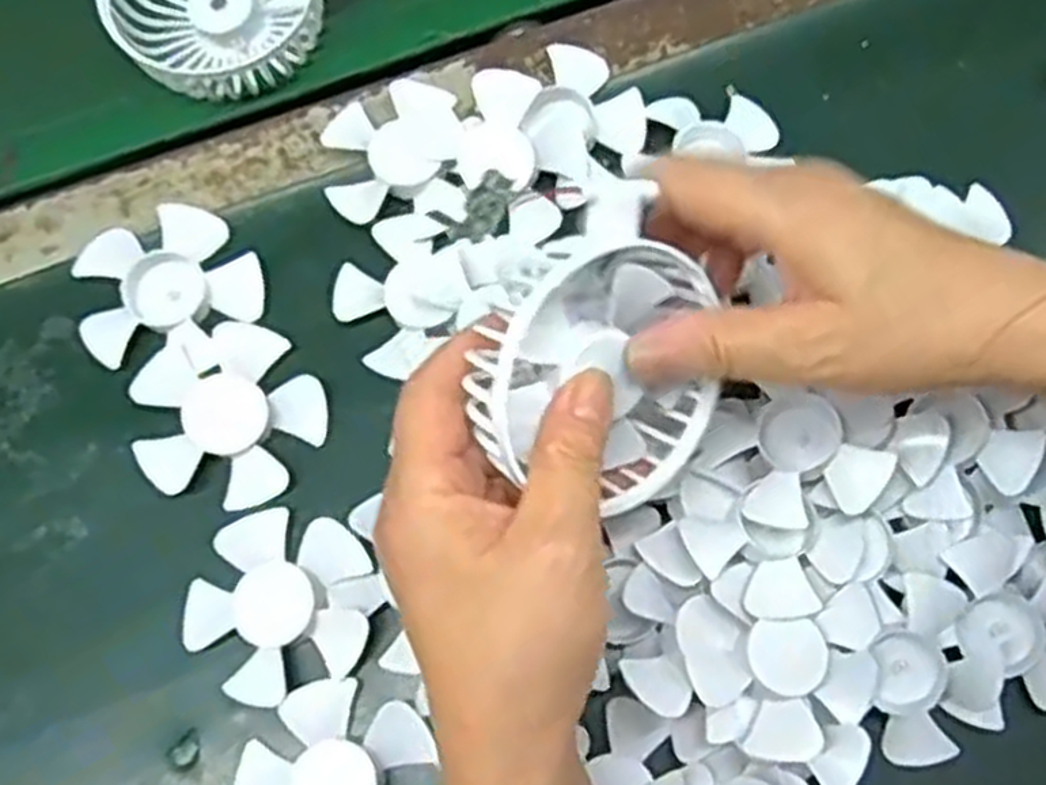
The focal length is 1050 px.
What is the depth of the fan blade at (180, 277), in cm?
43.6
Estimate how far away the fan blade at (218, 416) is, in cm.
41.8
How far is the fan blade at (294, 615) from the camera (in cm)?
40.1
